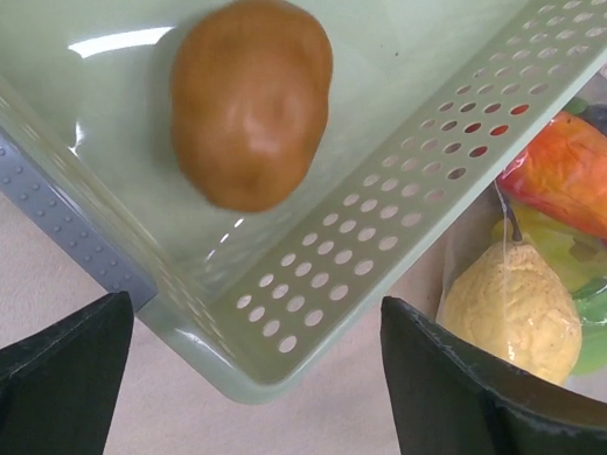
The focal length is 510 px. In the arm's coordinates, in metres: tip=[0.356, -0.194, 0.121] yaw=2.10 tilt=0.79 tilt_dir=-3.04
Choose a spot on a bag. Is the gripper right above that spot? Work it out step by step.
Bag: at (605, 289)
Spot straight below the gripper: (178, 243)
Offset right in the picture ≈ 0.185 m
Offset up in the picture ≈ -0.019 m
Picture right, in the arm's axes = (cos(yaw), sin(yaw)) = (cos(2.10), sin(2.10)) = (-0.505, 0.863)
Picture up, in the arm's axes = (-sin(yaw), cos(yaw)) = (-0.863, -0.505)
Move = offset right × picture right + offset up × picture up = 0.185 × (-0.505, 0.863) + (-0.019) × (-0.863, -0.505) = (-0.077, 0.169) m
Goal = tip + move = (0.356, -0.194) + (-0.077, 0.169) = (0.279, -0.025) m
Length of the move = √((-0.077)² + 0.169²) = 0.186 m
Lined up (within 0.02 m)? 0.186 ≥ 0.02, so no
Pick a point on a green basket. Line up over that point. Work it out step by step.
Green basket: at (30, 26)
Spot straight below the gripper: (178, 243)
Offset right in the picture ≈ -0.061 m
Offset up in the picture ≈ 0.095 m
Picture right, in the arm's axes = (cos(yaw), sin(yaw)) = (cos(2.10), sin(2.10)) = (-0.505, 0.863)
Picture up, in the arm's axes = (-sin(yaw), cos(yaw)) = (-0.863, -0.505)
Move = offset right × picture right + offset up × picture up = -0.061 × (-0.505, 0.863) + 0.095 × (-0.863, -0.505) = (-0.051, -0.101) m
Goal = tip + move = (0.356, -0.194) + (-0.051, -0.101) = (0.305, -0.295) m
Length of the move = √((-0.051)² + (-0.101)²) = 0.113 m
Lined up before the move (within 0.02 m)? 0.113 ≥ 0.02, so no
